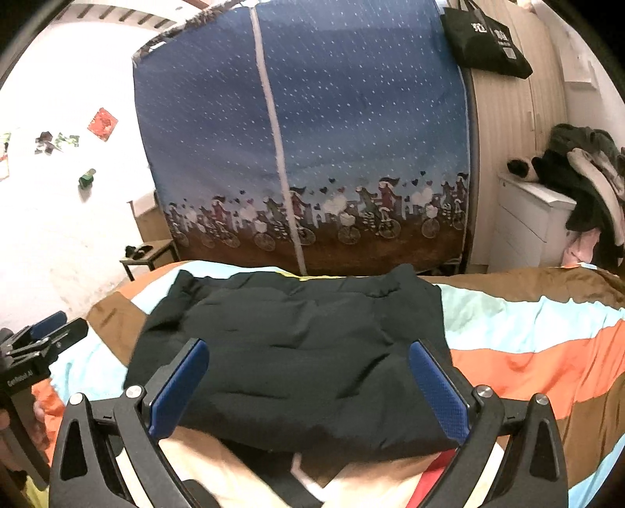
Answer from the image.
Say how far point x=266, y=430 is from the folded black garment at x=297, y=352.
Roughly 0.103m.
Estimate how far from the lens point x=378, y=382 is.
About 0.255m.
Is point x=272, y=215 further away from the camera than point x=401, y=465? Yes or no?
Yes
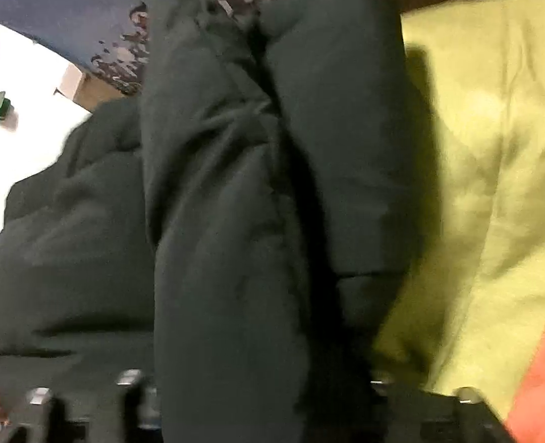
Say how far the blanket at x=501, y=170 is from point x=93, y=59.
Roughly 1.183m.
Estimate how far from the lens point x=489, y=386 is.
About 0.090m.
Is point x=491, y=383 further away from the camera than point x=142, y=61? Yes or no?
No
